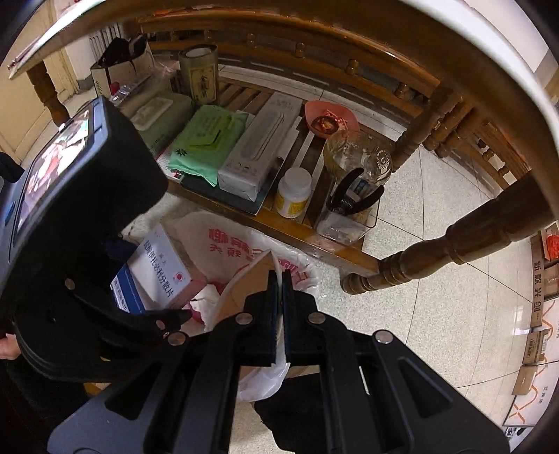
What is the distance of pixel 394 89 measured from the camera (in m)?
0.67

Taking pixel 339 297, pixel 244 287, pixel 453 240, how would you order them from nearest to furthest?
pixel 244 287, pixel 453 240, pixel 339 297

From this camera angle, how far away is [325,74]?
0.74 m

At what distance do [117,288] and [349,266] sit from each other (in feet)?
1.17

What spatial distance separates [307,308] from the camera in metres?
0.09

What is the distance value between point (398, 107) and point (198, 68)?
2.569ft

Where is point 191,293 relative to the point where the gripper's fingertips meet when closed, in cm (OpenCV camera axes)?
(-6.2, 1.2, 0.7)

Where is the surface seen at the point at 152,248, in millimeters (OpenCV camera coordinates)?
(-97, 18, 144)

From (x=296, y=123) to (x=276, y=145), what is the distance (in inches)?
5.93

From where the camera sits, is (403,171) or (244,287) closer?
(244,287)

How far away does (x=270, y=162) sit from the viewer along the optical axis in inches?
13.29

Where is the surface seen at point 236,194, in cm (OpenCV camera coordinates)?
(-7.1, -4.8, 34.5)

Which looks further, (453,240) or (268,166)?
(268,166)

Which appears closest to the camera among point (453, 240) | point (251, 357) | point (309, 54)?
point (251, 357)

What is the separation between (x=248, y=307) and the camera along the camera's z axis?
0.09 metres

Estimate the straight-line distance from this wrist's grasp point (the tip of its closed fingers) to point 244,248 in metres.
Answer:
0.21

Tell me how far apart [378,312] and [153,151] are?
0.64m

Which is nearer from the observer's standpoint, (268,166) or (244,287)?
(244,287)

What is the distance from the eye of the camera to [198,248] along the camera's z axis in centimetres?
32.9

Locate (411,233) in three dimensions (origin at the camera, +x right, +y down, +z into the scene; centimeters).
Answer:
(42.7, 3.1, 60.4)

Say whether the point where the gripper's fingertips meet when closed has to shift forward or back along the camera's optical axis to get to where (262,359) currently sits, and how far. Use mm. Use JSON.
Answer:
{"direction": "back", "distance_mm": 65}

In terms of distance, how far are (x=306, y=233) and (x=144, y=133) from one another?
0.35m

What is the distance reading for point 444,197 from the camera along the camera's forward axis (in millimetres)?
697

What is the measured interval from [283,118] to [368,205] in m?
0.22

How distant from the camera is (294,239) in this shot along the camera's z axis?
14.18 inches

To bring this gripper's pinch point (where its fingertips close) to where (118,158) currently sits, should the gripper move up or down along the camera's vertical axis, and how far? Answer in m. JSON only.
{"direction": "up", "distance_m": 0.054}

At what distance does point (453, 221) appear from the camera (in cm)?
65.8
